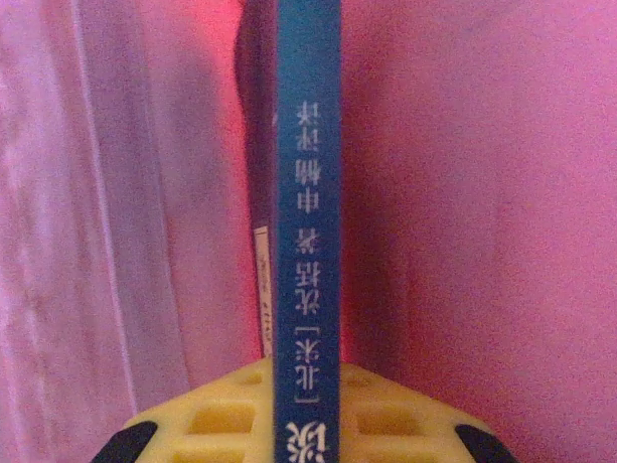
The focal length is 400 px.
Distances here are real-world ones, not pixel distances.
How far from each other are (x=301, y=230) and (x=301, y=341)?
0.015 m

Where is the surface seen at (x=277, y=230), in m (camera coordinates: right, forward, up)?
(-0.004, 0.052, 0.000)

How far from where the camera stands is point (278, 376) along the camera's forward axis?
5.2cm

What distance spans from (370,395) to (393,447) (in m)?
0.015

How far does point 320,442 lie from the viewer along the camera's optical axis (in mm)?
51

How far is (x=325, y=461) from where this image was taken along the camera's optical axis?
5.2 centimetres

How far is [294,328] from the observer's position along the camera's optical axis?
0.052 m

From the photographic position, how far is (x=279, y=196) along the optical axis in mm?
52

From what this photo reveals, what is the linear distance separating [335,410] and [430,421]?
22mm

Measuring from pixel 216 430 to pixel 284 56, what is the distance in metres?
0.061

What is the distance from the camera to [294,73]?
52mm

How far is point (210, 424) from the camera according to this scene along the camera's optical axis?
0.067m

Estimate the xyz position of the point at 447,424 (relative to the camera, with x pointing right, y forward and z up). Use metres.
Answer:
(0.022, 0.064, -0.031)

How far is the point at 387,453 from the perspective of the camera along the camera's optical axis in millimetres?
58

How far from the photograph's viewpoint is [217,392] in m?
0.073

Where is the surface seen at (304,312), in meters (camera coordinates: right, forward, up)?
(-0.001, 0.052, -0.011)

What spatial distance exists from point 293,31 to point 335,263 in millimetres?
31
